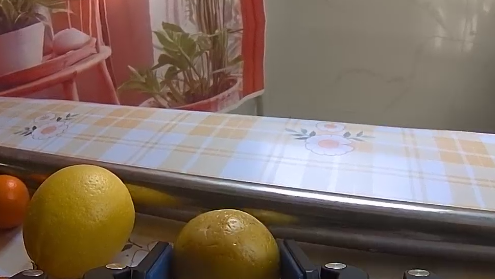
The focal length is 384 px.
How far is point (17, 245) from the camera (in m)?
0.212
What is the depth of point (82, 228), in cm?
16.6
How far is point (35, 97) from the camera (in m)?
0.711
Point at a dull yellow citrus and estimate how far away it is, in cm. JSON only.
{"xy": [225, 257], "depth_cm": 12.0}
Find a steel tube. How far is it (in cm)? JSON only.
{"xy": [397, 216], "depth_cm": 17.3}
